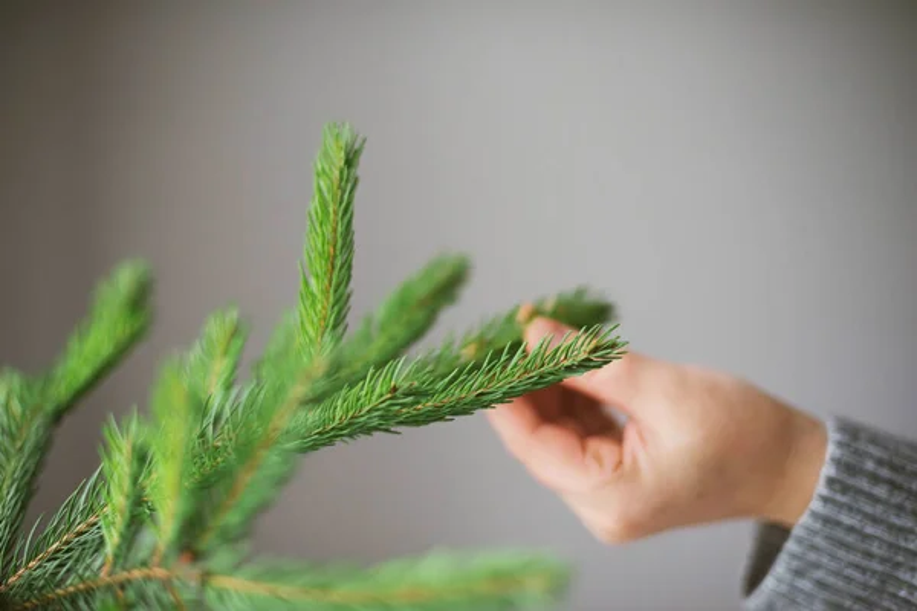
- Would you mind estimating how wide the pine sprig @ [450, 391] is (millimeters)?
- 27 mm
- What's the depth to the pine sprig @ [450, 391] (millimeters)?
- 497 mm
